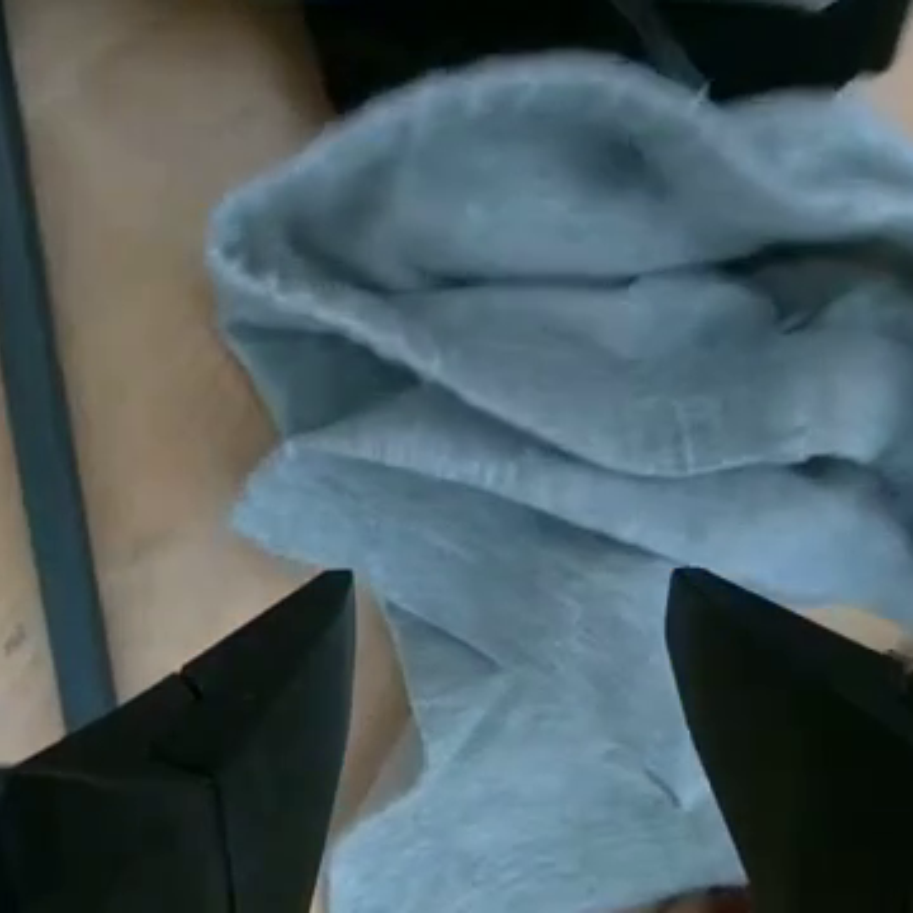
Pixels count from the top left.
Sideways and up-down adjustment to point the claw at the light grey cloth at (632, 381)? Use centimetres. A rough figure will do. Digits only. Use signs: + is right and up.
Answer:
(+2, +2)
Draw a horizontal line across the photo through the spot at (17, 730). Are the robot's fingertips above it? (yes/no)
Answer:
Yes.
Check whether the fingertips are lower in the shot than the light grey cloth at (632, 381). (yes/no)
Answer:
Yes.
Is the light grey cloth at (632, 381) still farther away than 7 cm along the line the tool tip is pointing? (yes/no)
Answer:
No.
